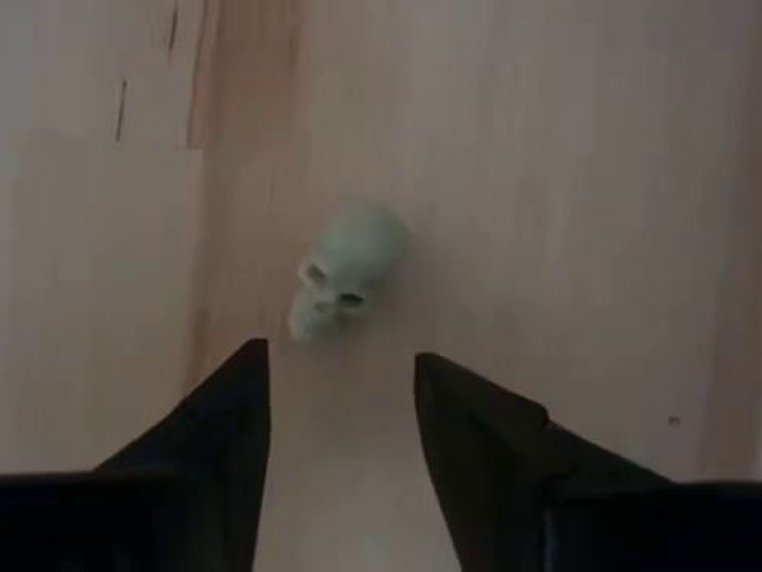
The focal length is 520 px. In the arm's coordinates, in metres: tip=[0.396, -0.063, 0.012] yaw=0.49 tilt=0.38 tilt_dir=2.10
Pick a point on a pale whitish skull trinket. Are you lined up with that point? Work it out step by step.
Pale whitish skull trinket: pixel (345, 289)
Going straight down, the gripper lands at: (360, 372)
Offset right in the image ~ -0.004 m
Offset up in the image ~ 0.019 m
Image right, in the arm's axes = (cos(yaw), sin(yaw)) = (cos(0.49), sin(0.49)) = (0.882, 0.471)
Image up, in the arm's axes = (-sin(yaw), cos(yaw)) = (-0.471, 0.882)
Move = offset right * image right + offset up * image up = -0.004 * (0.882, 0.471) + 0.019 * (-0.471, 0.882) = (-0.012, 0.015) m
New position = tip + move = (0.396, -0.063) + (-0.012, 0.015) = (0.384, -0.048) m
Distance to move = sqrt((-0.012)**2 + 0.015**2) = 0.019 m
Lined up (within 0.02 m)? 0.019 < 0.02, so yes
